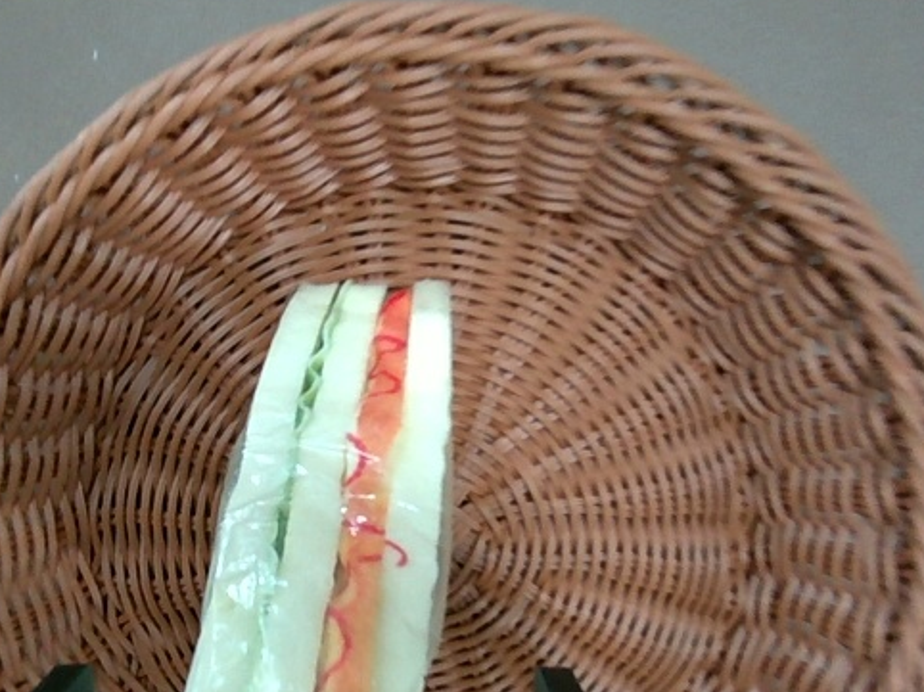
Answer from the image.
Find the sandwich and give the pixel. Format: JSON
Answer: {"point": [326, 606]}
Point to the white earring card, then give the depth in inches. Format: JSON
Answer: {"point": null, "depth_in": null}
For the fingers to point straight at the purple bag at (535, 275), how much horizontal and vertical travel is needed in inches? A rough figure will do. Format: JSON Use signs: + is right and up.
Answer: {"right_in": null, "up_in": null}
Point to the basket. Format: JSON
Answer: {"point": [677, 355]}
